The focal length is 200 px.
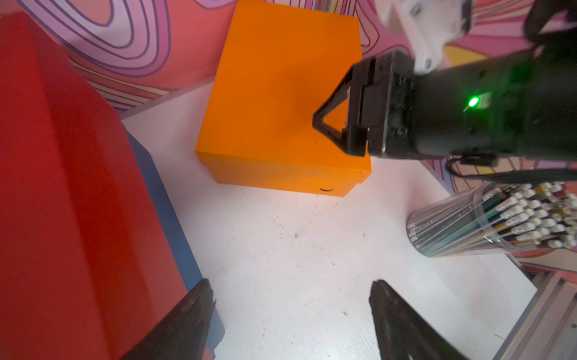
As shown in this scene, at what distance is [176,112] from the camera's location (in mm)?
432

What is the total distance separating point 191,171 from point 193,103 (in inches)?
6.11

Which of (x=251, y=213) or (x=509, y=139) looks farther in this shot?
(x=251, y=213)

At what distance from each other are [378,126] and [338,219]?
0.833 ft

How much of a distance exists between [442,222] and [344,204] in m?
0.151

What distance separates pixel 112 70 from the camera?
14.95 inches

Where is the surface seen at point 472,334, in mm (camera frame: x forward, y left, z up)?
(325, -295, -239)

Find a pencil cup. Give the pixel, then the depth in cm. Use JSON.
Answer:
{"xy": [468, 224], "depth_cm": 26.6}

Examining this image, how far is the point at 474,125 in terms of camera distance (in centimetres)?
12.3

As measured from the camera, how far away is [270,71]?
13.43 inches

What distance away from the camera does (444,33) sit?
15.0 centimetres

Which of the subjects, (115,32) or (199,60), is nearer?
(115,32)

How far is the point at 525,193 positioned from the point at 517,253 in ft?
0.893

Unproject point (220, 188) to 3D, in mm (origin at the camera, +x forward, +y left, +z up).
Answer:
(376, 129, -21)

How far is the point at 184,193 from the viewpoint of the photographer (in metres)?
0.367

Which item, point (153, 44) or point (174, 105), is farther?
point (174, 105)

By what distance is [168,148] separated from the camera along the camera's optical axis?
0.398 meters

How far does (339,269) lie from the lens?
1.127 feet
